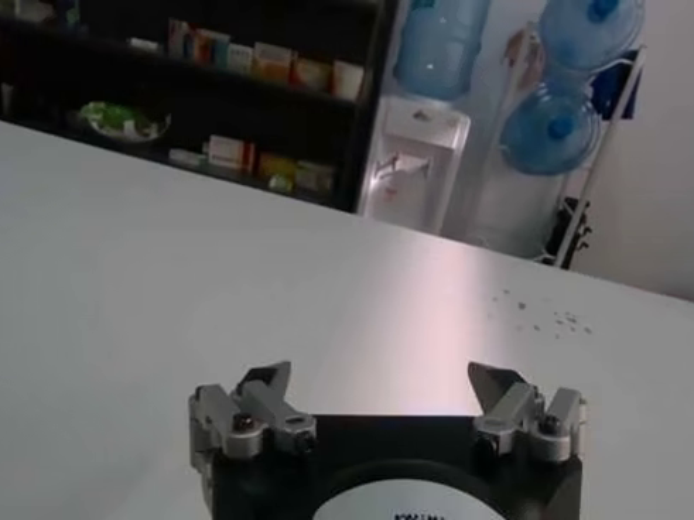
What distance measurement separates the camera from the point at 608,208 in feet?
5.84

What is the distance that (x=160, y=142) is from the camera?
1973 mm

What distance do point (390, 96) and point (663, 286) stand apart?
135.3 centimetres

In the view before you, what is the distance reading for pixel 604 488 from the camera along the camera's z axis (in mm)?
293

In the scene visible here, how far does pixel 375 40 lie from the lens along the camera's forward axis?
4.928 feet

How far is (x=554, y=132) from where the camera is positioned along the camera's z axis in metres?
1.33

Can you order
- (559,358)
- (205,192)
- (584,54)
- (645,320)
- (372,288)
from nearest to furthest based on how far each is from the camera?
(559,358) → (372,288) → (645,320) → (205,192) → (584,54)

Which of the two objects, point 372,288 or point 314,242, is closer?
point 372,288

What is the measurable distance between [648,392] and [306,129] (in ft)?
5.46

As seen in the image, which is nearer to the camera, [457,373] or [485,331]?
[457,373]

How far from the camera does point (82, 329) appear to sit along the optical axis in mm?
340

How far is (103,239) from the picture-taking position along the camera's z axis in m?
0.47

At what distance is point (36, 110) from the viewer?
193.9 cm

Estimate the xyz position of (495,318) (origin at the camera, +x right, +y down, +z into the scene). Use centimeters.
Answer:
(15.1, 6.0, 47.2)

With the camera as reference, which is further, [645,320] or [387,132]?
[387,132]

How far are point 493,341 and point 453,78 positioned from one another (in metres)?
1.26

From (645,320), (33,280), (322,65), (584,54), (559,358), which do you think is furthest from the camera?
(322,65)

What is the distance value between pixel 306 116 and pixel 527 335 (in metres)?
1.58

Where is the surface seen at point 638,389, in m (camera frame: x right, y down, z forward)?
(0.257, 0.114, 0.403)

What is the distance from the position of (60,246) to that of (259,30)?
5.326ft

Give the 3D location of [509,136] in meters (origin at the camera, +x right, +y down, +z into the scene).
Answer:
(0.515, -0.391, 1.469)

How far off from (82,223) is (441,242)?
0.43 metres

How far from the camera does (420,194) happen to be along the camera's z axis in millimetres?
1578
